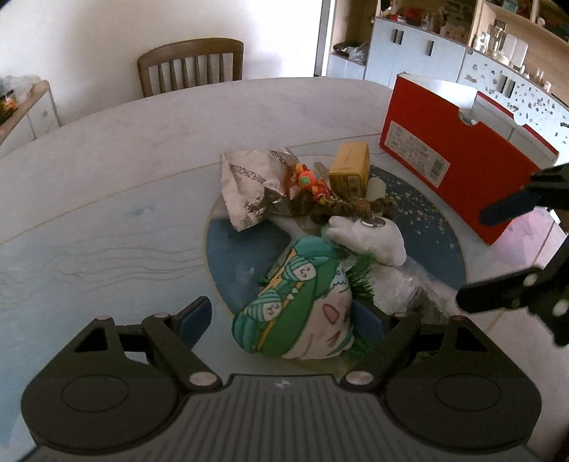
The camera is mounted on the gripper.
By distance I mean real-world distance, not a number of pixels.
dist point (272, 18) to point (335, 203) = 117 centimeters
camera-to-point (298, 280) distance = 13 centimeters
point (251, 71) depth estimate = 105 centimeters
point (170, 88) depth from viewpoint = 92 centimeters
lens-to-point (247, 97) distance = 41 centimeters
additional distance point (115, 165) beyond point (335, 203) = 7 centimeters
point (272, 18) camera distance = 89 centimeters
